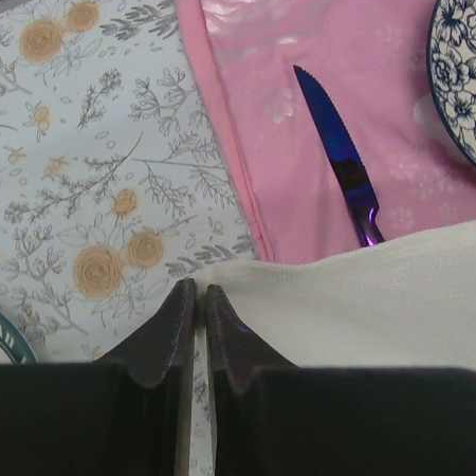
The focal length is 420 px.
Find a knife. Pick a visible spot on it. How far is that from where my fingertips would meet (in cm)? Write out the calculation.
Where the fingertips would meet: at (200, 294), depth ≈ 14.9 cm
Knife: at (345, 161), depth ≈ 27.8 cm
Forward = object depth - fingertip depth = 27.8 - 14.9 = 12.9 cm
Right of the fingertips ≈ 9.6 cm
Down from the fingertips ≈ -7.3 cm
Total distance = sqrt(forward^2 + right^2 + down^2) = sqrt(12.9^2 + 9.6^2 + (-7.3)^2) = 17.7 cm
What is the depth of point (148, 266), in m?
0.304
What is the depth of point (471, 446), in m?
0.030
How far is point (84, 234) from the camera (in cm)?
31.7
